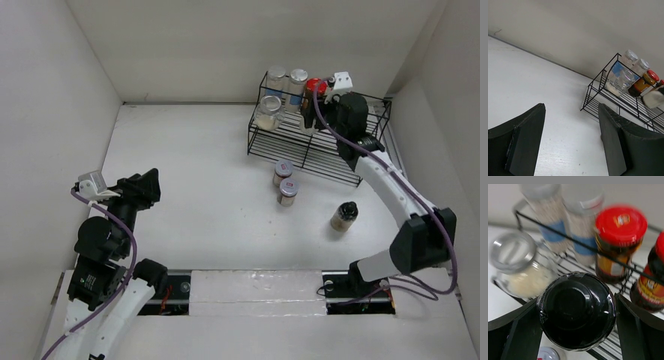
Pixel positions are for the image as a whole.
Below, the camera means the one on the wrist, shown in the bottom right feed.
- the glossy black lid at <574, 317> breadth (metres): 0.058
